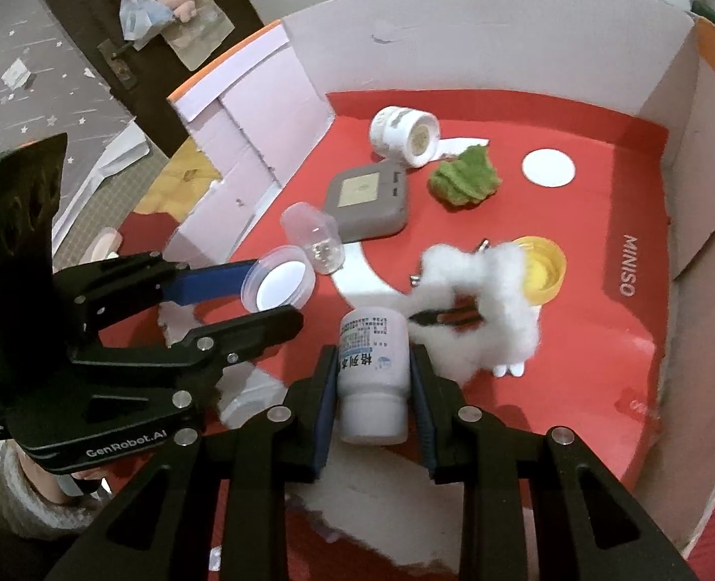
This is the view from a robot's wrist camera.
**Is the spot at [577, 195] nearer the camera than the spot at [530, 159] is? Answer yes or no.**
Yes

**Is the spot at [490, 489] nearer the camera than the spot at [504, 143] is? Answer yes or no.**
Yes

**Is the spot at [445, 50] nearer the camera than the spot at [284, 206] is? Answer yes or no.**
Yes

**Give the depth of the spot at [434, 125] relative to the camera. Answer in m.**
~0.167m

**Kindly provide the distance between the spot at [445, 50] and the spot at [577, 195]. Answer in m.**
~0.119m

